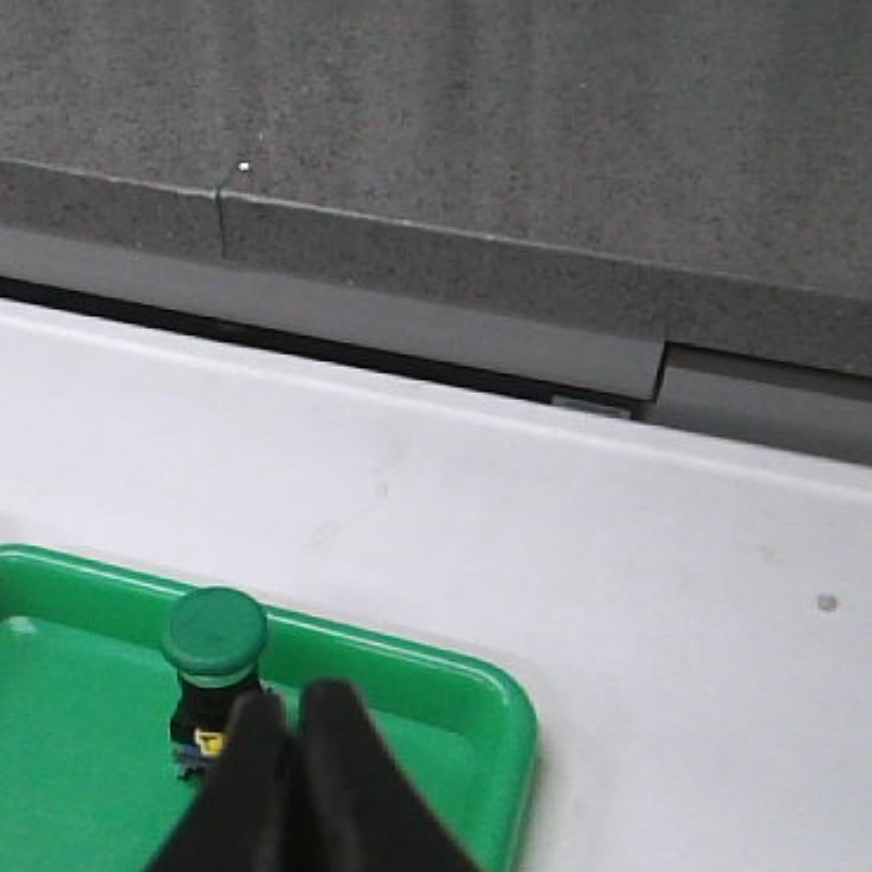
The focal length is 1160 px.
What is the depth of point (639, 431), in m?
0.581
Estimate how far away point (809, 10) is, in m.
0.704
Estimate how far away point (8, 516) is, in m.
0.552
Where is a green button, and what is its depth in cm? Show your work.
Location: (216, 627)
Edge pixels: (179, 670), (250, 598)
Span in the image = √((250 - 179)² + (670 - 598)²) = 101 px
Physical span ≈ 3.6 cm
Distance = focal length · physical span / span in the image = 1160 · 3.6 / 101 = 41.3 cm
